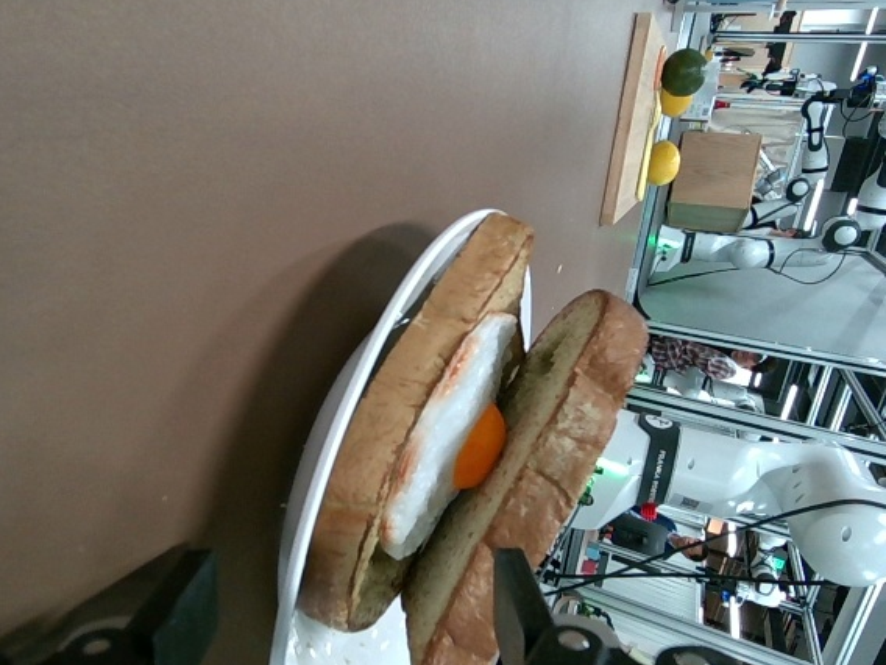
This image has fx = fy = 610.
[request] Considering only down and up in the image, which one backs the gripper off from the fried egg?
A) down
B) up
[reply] A) down
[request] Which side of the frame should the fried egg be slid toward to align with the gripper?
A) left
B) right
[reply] A) left
